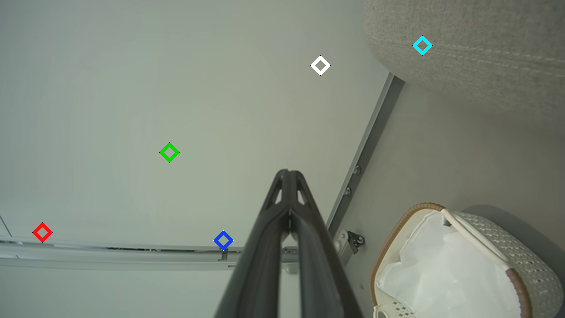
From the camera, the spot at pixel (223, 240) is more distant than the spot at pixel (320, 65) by 0.26 meters.
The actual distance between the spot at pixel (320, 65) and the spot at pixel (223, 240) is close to 0.72 meters.
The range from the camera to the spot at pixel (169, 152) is 0.63 meters.
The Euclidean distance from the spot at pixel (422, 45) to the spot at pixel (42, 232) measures 1.11 meters.
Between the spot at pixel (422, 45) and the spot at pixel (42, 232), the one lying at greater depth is the spot at pixel (42, 232).
